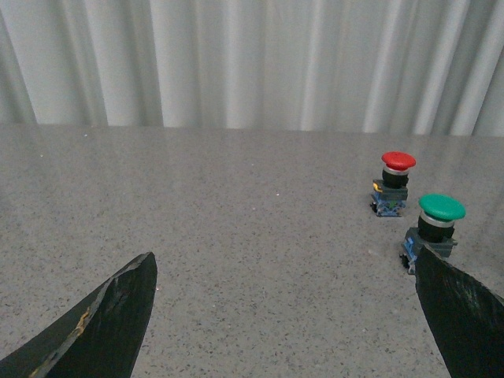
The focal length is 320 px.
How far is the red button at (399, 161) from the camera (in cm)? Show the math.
True size: about 3.6 cm
Opposite edges: (383, 161), (415, 161)
Size in pixels = 415 - 383 = 32 px
Depth = focal length * true size / size in pixels = 320 * 3.6 / 32 = 36.0 cm
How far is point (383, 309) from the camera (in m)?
0.274
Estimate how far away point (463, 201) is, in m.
0.433
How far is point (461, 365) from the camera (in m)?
0.080
